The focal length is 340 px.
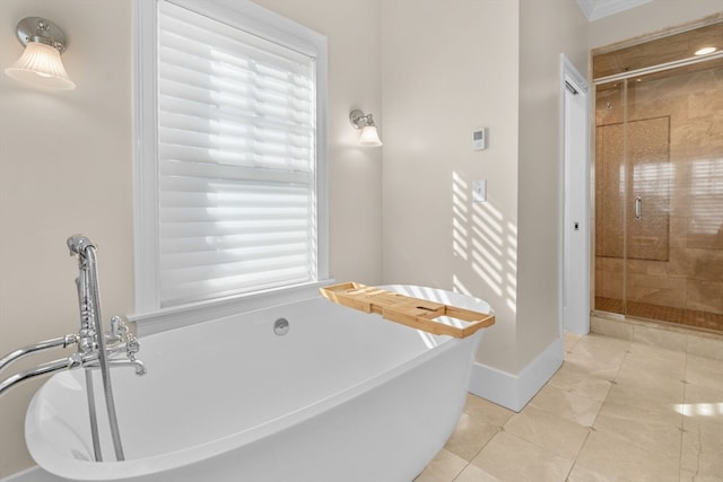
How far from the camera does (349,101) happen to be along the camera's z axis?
7.61ft

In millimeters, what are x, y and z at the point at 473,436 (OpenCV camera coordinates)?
(564, 980, 1703)

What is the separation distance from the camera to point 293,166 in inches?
80.9

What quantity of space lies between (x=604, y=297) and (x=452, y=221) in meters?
2.11

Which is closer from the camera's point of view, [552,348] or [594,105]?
[552,348]

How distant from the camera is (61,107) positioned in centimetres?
127

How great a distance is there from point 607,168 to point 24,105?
4119 millimetres

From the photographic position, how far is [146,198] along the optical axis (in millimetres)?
1461

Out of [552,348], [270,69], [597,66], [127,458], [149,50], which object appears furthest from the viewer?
[597,66]

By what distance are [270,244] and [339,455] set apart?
4.26ft

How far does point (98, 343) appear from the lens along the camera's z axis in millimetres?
873

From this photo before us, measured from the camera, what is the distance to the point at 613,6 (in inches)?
111

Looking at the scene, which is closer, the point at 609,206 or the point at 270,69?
the point at 270,69

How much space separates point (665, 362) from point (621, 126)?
214 cm

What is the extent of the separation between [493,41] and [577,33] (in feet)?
4.50

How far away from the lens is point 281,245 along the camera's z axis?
2.02m

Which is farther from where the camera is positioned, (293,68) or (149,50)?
(293,68)

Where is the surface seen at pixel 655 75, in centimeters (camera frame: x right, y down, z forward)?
(269, -152, 310)

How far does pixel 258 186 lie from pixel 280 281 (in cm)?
57

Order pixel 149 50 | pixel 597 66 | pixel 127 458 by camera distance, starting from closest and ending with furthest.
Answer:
pixel 127 458 → pixel 149 50 → pixel 597 66

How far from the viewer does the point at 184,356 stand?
138 centimetres

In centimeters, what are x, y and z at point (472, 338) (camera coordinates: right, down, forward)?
(43, 38, 131)

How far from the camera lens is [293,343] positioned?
66.4 inches
